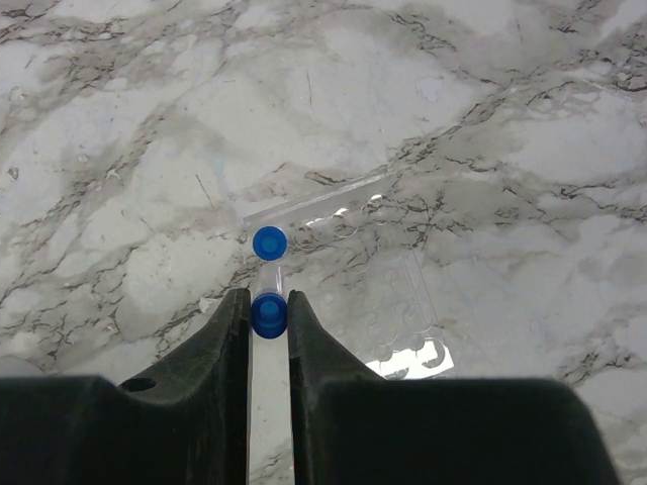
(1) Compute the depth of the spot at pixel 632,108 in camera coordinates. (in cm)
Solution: 26.5 cm
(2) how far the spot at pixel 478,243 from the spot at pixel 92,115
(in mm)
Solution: 232 mm
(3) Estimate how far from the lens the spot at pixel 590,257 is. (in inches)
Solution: 10.3 in
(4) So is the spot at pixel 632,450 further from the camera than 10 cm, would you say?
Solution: yes
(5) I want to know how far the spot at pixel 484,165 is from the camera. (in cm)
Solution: 25.8 cm
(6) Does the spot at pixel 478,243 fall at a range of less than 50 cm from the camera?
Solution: yes
